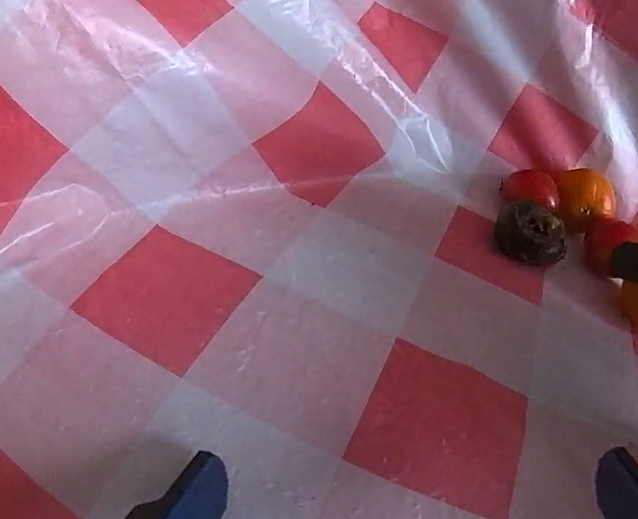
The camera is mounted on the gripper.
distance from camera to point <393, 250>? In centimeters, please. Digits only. 20.2
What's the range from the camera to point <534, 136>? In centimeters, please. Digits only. 25.5
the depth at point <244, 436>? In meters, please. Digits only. 0.126
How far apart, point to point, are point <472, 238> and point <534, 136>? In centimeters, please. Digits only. 9.5
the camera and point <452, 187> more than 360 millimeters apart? no
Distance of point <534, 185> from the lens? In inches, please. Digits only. 9.1
